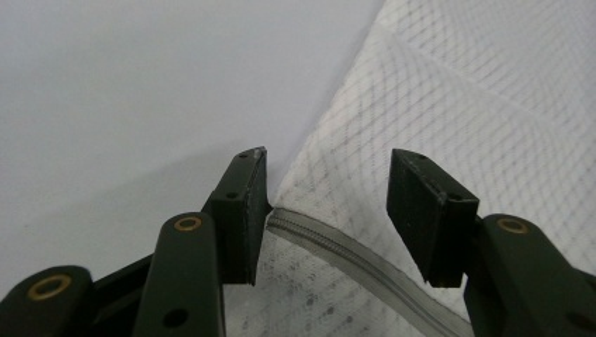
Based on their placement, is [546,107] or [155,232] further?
[546,107]

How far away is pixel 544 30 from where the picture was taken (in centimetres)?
19.3

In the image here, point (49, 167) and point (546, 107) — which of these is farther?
point (546, 107)

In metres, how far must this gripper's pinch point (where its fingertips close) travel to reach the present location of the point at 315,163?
0.022

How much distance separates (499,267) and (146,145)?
11.9 centimetres

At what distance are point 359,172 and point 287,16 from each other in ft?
0.285

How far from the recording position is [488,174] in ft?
0.497

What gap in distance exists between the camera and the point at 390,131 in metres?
0.148

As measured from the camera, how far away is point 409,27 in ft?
0.560

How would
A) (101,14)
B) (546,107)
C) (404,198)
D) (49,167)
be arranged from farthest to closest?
(546,107), (101,14), (49,167), (404,198)

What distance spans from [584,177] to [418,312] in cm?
13.3

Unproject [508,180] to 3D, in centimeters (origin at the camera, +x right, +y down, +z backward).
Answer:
(10.6, 0.6, -15.2)

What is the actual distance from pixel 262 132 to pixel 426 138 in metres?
0.082

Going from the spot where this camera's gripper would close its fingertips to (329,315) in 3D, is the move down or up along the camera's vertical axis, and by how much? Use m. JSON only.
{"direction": "down", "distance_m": 0.045}

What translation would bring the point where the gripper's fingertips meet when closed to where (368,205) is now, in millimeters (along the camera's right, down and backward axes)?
(17, 12, -4)

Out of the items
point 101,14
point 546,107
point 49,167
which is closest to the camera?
point 49,167

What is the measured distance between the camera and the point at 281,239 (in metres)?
0.102

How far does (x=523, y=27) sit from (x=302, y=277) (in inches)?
8.20

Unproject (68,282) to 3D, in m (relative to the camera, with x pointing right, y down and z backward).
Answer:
(-0.040, 0.020, -0.053)

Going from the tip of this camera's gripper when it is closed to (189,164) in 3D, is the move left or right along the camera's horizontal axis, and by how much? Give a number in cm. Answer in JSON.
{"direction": "left", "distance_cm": 5.3}

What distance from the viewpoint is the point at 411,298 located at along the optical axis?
0.336ft

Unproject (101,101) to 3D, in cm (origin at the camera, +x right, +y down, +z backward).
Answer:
(-8.0, -2.7, -12.4)

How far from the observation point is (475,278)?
6.8cm

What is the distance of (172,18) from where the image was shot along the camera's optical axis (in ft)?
0.457

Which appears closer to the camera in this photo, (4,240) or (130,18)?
(4,240)

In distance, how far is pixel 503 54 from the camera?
18.0 centimetres

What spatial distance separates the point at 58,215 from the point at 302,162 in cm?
9.2
